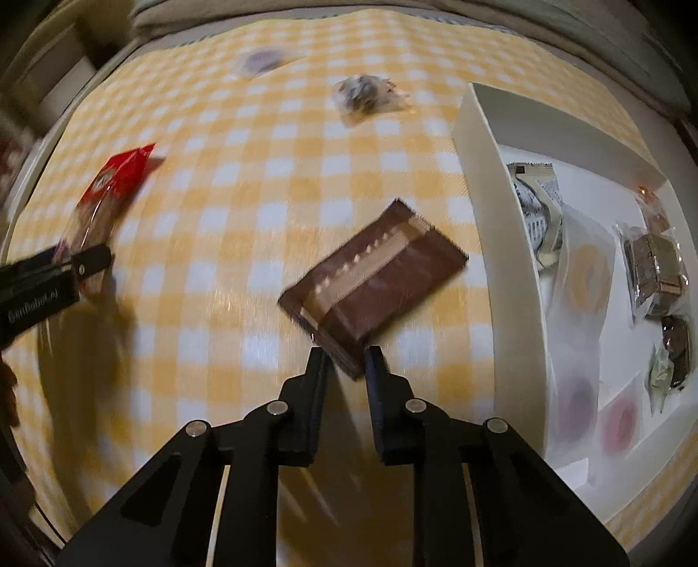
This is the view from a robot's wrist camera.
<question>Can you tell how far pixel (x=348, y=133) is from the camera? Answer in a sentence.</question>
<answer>The z-distance from the camera to pixel (x=348, y=133) is 16.4 cm.</answer>
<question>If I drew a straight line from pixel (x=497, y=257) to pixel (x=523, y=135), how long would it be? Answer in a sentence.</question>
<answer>Pixel (x=523, y=135) lies at a distance from pixel (x=497, y=257) of about 12.1 cm.</answer>
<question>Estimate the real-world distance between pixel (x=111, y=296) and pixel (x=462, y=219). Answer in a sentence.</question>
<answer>Pixel (x=462, y=219) lies at a distance from pixel (x=111, y=296) of about 22.9 cm.</answer>
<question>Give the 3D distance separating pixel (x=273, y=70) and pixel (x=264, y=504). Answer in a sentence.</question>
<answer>The direct distance between pixel (x=273, y=70) and pixel (x=264, y=504) works out to 31.2 cm.</answer>
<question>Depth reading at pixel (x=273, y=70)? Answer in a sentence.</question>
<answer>Pixel (x=273, y=70) sits 19.7 cm from the camera.</answer>
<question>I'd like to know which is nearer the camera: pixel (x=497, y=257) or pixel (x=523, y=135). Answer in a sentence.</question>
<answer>Of the two, pixel (x=497, y=257) and pixel (x=523, y=135), the one nearest the camera is pixel (x=497, y=257).</answer>
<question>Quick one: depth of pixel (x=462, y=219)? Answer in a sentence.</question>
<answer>The camera depth at pixel (x=462, y=219) is 13.9 cm.</answer>
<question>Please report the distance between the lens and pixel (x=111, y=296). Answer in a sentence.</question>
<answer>The camera sees pixel (x=111, y=296) at a depth of 13.1 cm.</answer>
